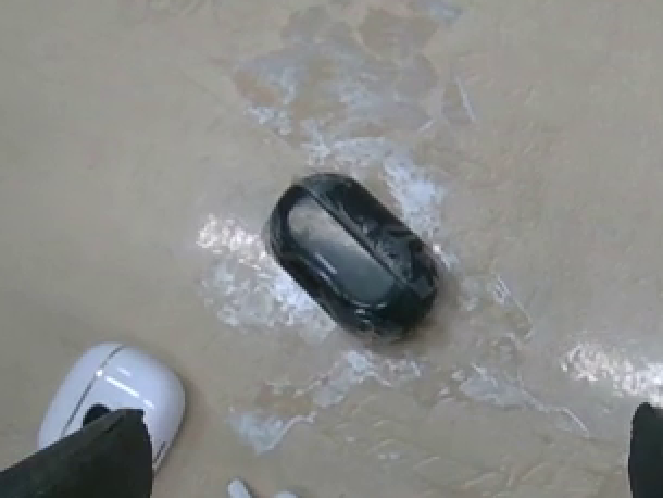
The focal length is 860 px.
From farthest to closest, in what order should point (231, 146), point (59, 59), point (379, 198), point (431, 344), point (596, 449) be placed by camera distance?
point (59, 59), point (231, 146), point (379, 198), point (431, 344), point (596, 449)

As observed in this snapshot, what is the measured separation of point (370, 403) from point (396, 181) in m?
0.080

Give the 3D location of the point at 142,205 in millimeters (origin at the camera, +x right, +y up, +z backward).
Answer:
(-73, 16, -343)

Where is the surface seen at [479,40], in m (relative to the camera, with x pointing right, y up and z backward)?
(0.054, 0.076, -0.317)

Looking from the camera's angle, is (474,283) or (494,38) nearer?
(474,283)

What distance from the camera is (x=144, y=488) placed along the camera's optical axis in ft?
0.472

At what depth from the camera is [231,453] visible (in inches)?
11.90

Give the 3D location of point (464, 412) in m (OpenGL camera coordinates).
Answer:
(0.044, -0.054, -0.280)

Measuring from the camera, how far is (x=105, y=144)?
0.356m

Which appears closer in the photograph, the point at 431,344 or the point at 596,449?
the point at 596,449

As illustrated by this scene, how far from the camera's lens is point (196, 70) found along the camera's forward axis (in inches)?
13.86

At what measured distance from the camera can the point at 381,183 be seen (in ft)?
1.028

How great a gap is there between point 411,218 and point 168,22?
0.137 meters

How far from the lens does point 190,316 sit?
1.058 ft

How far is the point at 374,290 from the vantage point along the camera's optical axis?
0.277m

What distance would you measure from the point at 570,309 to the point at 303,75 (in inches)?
5.39

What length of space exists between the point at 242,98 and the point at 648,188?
157 mm

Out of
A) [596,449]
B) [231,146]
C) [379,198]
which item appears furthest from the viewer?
[231,146]

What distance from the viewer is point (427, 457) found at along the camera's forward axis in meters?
0.280

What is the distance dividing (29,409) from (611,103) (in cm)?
24.4

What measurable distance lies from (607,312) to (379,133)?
10.6cm

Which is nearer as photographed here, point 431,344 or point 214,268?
point 431,344

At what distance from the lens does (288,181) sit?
1.067ft
